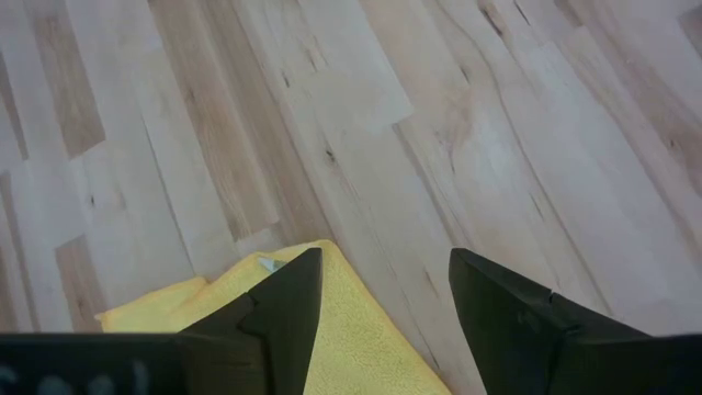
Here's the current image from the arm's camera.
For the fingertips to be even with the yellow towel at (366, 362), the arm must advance 0.10 meters.
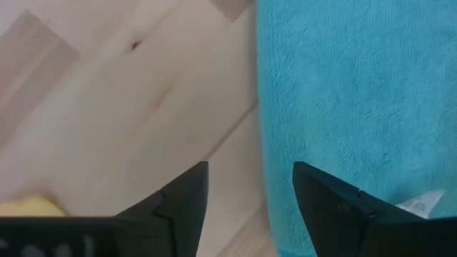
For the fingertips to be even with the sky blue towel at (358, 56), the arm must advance 0.05 meters.
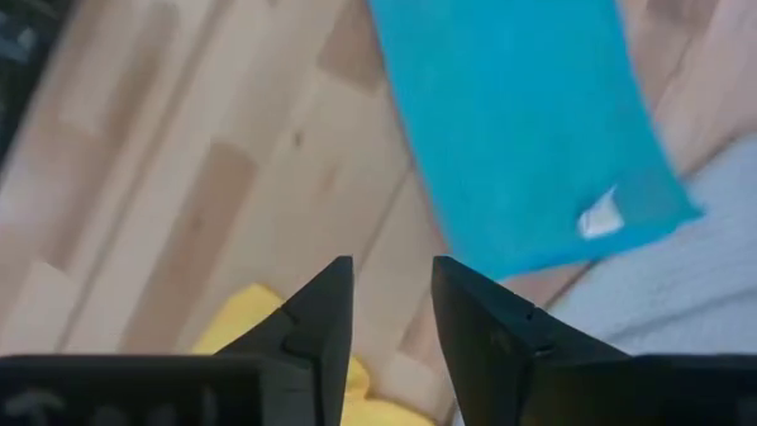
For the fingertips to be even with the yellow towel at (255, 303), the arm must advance 0.14 meters.
